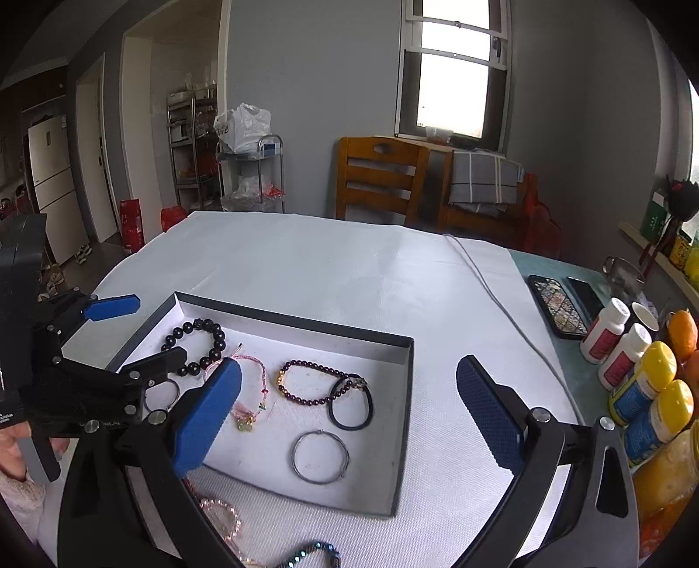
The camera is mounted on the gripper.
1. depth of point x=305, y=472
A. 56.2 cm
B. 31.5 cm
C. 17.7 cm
C
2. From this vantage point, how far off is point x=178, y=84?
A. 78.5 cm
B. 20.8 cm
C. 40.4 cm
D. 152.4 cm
D
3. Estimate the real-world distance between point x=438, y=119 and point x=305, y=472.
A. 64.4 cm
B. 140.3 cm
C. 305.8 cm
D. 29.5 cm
B
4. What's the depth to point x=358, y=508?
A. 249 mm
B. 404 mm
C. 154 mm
C
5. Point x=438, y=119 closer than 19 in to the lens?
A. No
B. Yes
A
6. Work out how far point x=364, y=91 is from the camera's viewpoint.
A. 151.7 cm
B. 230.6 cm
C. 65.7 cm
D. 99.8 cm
D
